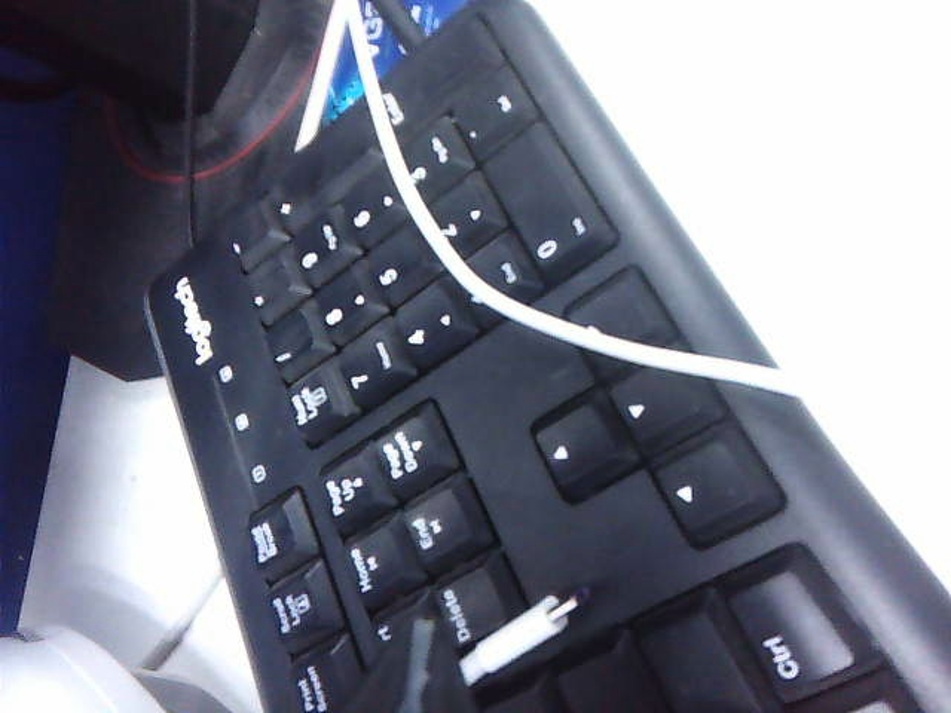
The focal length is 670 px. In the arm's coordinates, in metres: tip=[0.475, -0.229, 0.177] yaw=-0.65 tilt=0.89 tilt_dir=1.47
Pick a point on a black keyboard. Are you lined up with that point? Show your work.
Black keyboard: at (410, 456)
Spot straight below the gripper: (585, 594)
Error right in the picture ≈ -0.042 m
Error up in the picture ≈ 0.029 m
Picture right, in the arm's axes = (cos(yaw), sin(yaw)) = (cos(-0.65), sin(-0.65)) = (0.796, -0.605)
Picture up, in the arm's axes = (-sin(yaw), cos(yaw)) = (0.605, 0.796)
Move = error right · picture right + error up · picture up = -0.042 · (0.796, -0.605) + 0.029 · (0.605, 0.796) = (-0.016, 0.048) m
Goal = tip + move = (0.475, -0.229) + (-0.016, 0.048) = (0.459, -0.181) m
Distance to move = √((-0.016)² + 0.048²) = 0.051 m
Lined up (within 0.02 m)? 0.051 ≥ 0.02, so no
